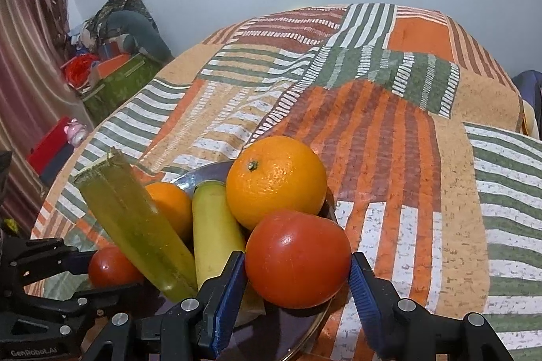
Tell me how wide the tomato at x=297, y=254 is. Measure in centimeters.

4.9 cm

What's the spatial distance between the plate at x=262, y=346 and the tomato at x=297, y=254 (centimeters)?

6.3 cm

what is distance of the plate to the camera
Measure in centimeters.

11.6 cm

